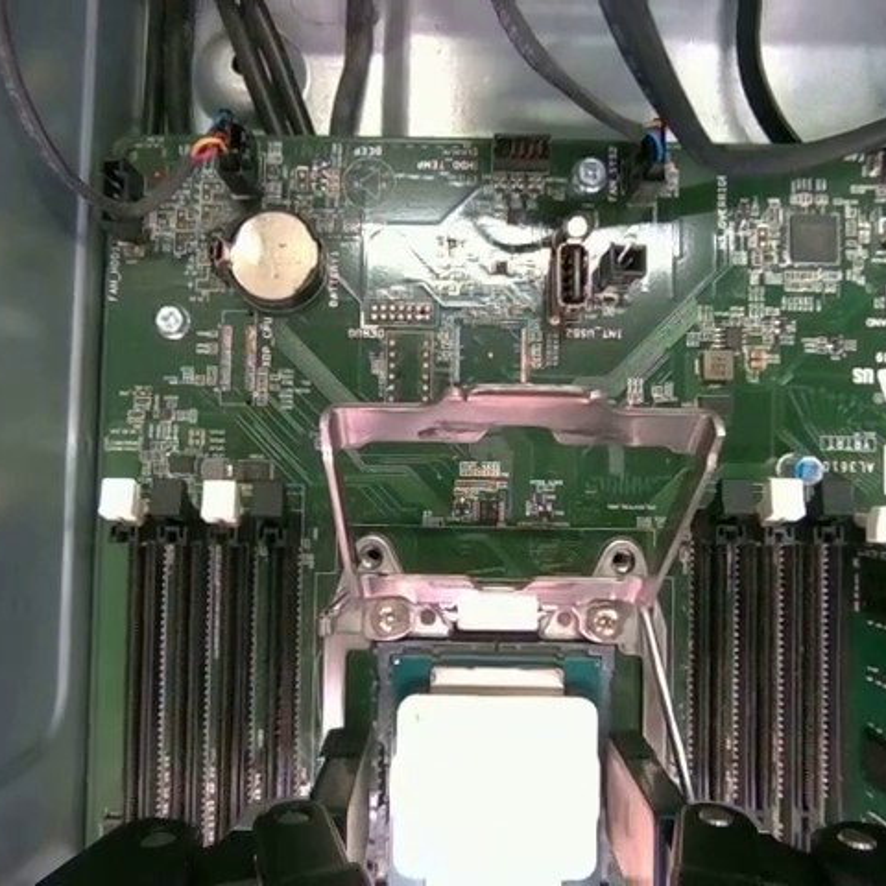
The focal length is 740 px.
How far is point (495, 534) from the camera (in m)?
0.164
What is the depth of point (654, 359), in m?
0.166
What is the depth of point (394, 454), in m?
0.164
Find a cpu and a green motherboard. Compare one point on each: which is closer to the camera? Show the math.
Cpu: pixel (495, 785), depth ≈ 14.6 cm
Green motherboard: pixel (412, 279), depth ≈ 16.6 cm
Comparison: 14.6 < 16.6
Answer: cpu
